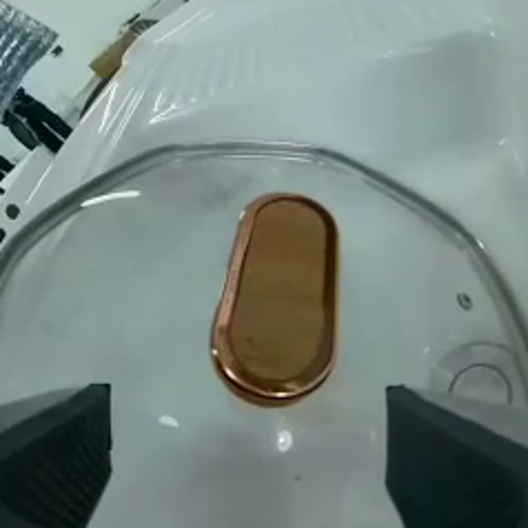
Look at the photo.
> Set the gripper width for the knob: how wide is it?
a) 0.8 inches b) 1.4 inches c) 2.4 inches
b
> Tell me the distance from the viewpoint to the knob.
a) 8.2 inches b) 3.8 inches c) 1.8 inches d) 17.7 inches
b
